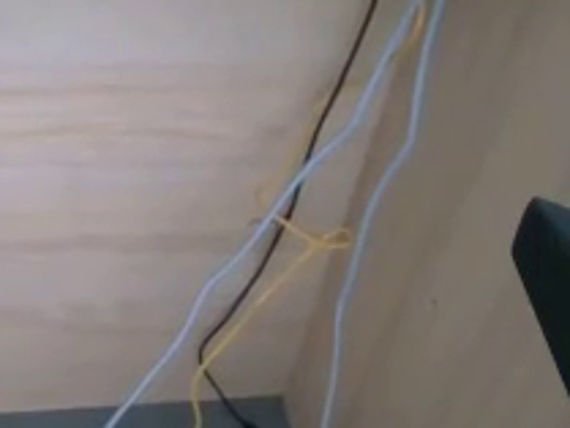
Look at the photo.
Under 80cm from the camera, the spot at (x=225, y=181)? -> no
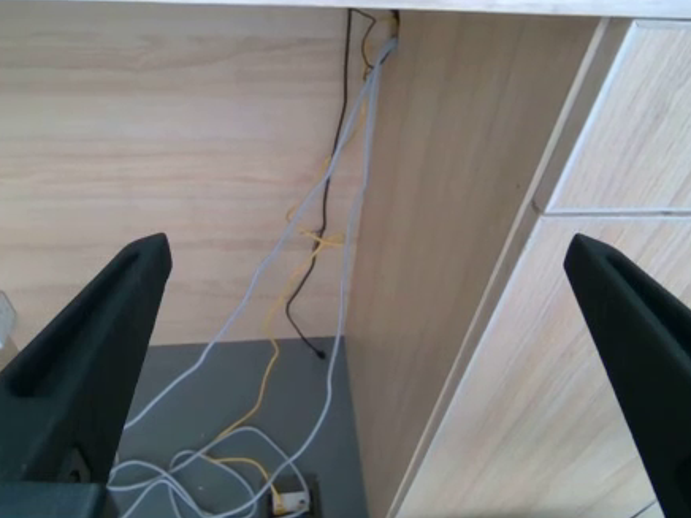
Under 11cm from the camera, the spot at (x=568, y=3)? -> no
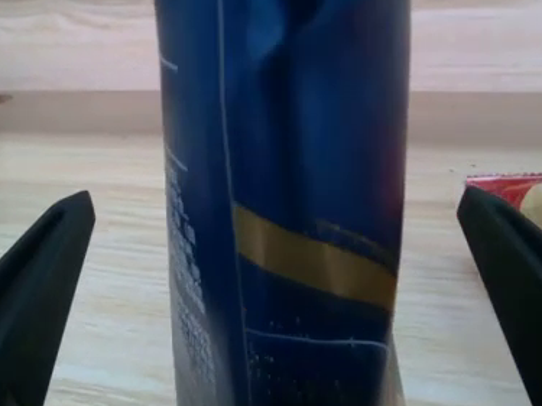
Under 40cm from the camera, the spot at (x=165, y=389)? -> yes
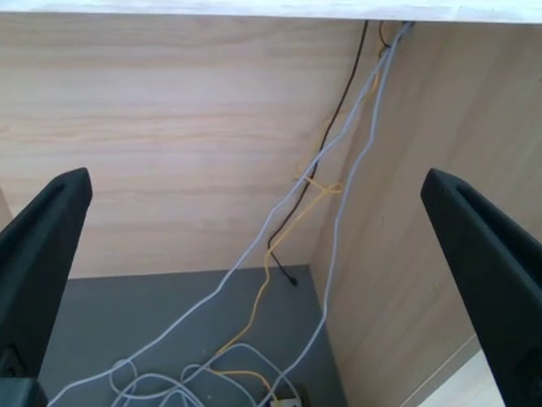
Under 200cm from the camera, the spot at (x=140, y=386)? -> yes
